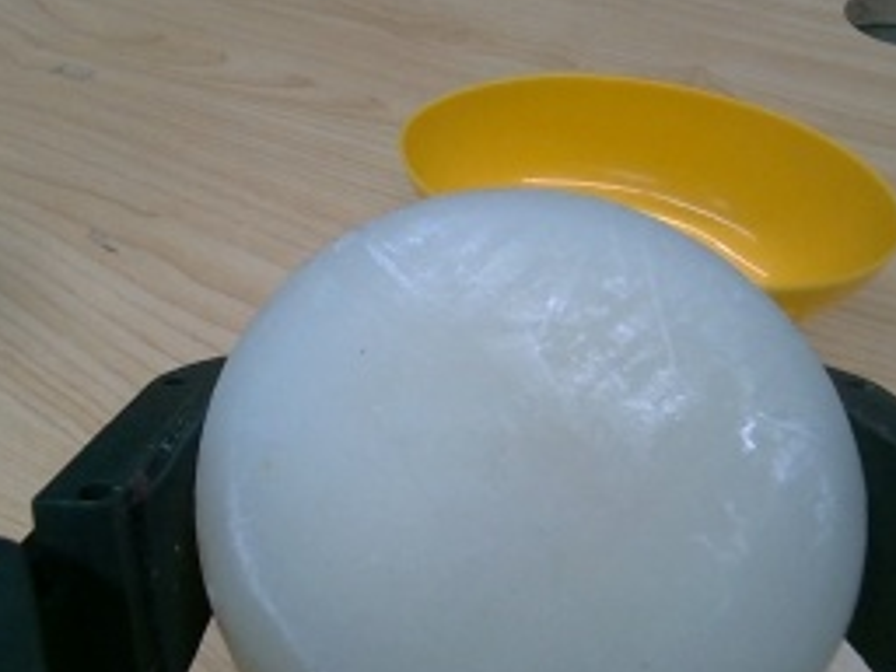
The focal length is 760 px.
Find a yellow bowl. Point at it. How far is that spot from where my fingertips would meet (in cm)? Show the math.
Where the fingertips would meet: at (500, 422), depth ≈ 11.2 cm
Yellow bowl: at (670, 148), depth ≈ 22.2 cm
Ahead = object depth - fingertip depth = 22.2 - 11.2 = 11.0 cm
Right of the fingertips ≈ 5.8 cm
Down from the fingertips ≈ -7.3 cm
Distance = √(ahead² + right² + down²) = √(11.0² + 5.8² + (-7.3)²) = 14.4 cm
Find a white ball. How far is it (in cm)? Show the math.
Position in the image: (530, 481)
Opposite edges: (197, 495), (862, 495)
Size in the image = 862 - 197 = 665 px
Actual size ≈ 6.5 cm
Depth = focal length · actual size / size in the image = 760 · 6.5 / 665 = 7.4 cm
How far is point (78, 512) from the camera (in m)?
0.07
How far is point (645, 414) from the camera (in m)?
0.07
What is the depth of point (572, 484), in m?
0.07
